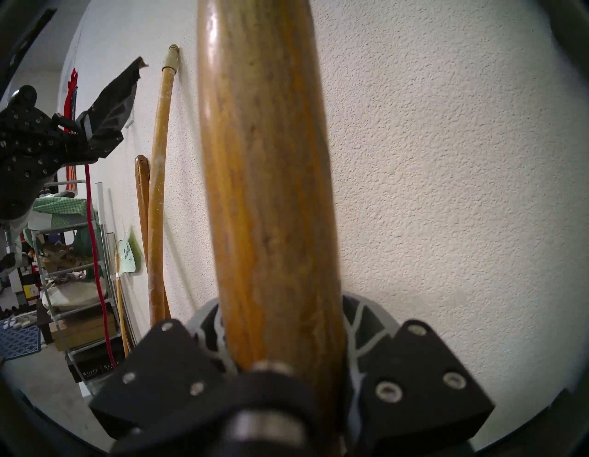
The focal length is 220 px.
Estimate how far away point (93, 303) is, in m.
0.822
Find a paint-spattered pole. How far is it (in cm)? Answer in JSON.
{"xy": [260, 99], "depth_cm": 6.0}
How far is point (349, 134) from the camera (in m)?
0.250
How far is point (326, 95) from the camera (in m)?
0.258
